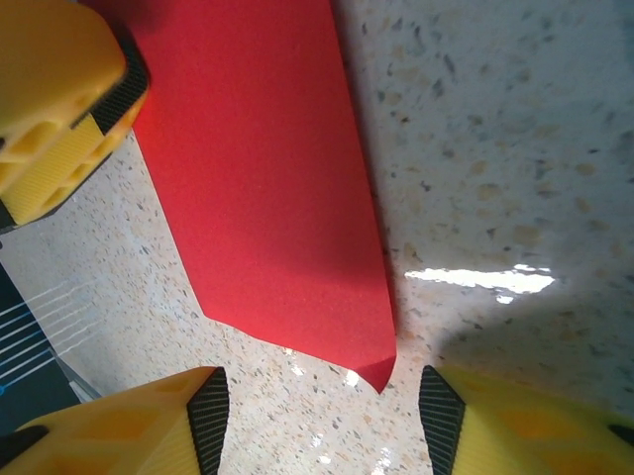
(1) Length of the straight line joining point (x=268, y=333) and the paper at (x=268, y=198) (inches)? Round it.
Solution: Roughly 2 in in a straight line.
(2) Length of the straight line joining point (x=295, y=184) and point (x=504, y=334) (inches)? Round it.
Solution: Roughly 2 in in a straight line.
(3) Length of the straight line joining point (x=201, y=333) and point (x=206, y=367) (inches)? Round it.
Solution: Roughly 4 in in a straight line.
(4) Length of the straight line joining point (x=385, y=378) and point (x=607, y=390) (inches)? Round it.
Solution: Roughly 2 in in a straight line.
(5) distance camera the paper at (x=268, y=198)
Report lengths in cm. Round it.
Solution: Maybe 10 cm.
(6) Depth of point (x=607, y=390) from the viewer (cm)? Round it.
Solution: Looks like 7 cm.
